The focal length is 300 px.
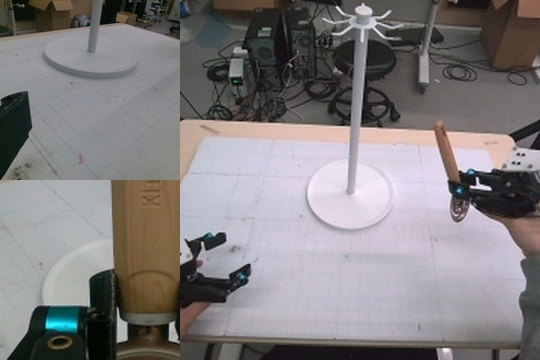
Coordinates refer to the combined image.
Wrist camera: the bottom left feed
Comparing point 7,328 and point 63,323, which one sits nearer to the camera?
point 63,323

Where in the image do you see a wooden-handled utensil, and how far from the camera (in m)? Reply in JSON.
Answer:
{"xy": [149, 223], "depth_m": 0.093}

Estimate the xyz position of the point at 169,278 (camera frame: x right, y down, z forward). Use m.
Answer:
(0.027, 0.003, 0.096)

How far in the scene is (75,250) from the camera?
448mm

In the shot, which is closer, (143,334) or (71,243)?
(143,334)

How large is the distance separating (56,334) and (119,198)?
0.160 ft

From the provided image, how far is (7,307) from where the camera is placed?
0.382 metres

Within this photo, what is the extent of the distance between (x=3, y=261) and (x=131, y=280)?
0.387 meters

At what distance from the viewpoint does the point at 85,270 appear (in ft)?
1.343

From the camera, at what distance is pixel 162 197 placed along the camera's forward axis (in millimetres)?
91

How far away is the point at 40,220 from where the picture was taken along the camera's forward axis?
1.784 feet

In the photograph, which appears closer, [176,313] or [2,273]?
[176,313]

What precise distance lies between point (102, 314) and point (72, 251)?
373mm

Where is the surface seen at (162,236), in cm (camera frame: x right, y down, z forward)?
(2.3, -1.1, 9.4)

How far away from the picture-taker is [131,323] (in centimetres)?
10.3

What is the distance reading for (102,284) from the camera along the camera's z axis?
0.308 ft

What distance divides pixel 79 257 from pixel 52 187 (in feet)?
0.891

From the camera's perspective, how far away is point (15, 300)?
391mm
